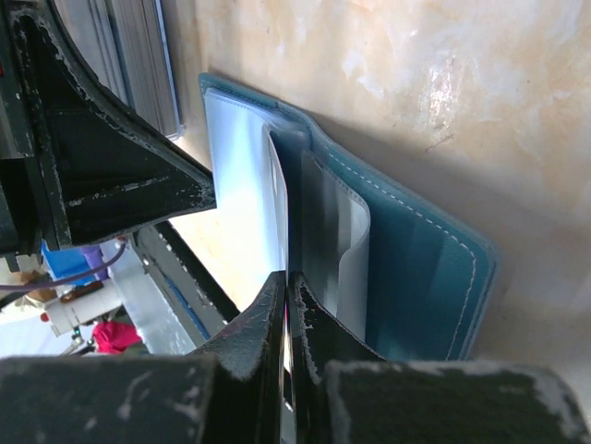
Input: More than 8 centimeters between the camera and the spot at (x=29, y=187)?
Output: Yes.
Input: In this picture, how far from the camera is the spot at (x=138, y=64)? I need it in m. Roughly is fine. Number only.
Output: 0.21
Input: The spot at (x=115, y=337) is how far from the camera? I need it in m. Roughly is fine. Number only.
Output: 2.66
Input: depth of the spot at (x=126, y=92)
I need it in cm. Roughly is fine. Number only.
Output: 22
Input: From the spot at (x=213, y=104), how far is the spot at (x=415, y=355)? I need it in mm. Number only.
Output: 131
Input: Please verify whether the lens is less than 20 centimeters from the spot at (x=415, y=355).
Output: Yes.
